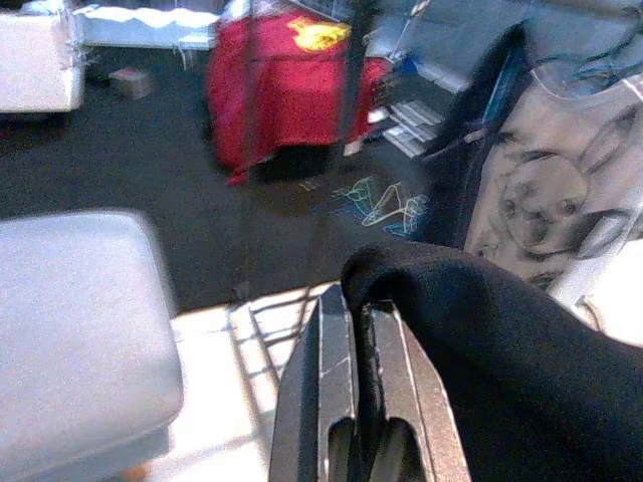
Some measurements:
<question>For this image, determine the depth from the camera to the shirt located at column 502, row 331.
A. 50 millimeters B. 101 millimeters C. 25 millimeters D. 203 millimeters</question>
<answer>B</answer>
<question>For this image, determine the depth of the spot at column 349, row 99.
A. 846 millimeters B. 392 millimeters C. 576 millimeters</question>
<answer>C</answer>
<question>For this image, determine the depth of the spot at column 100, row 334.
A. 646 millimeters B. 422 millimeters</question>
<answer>A</answer>
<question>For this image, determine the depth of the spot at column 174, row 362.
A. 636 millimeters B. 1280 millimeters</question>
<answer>A</answer>
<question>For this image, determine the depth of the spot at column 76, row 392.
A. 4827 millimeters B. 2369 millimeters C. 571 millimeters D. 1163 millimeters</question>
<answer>C</answer>
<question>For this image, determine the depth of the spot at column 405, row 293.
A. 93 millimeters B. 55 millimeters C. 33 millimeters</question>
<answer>A</answer>
